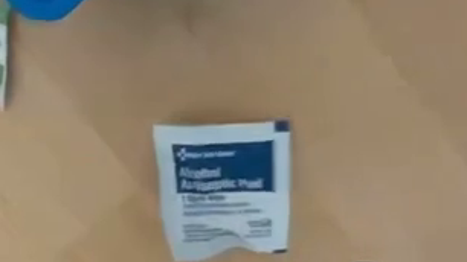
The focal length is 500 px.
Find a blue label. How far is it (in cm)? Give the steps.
Location: (220, 188)
Endpoints: (176, 170), (272, 165)
Size in the image = √((272 − 176)² + (170 − 165)²) = 96 px
Actual size ≈ 3.4 cm
Depth = focal length × actual size / size in the image = 500 × 3.4 / 96 = 17.7 cm
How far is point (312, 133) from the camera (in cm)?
17.0
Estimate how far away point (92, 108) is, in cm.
17.5
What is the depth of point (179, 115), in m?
0.173
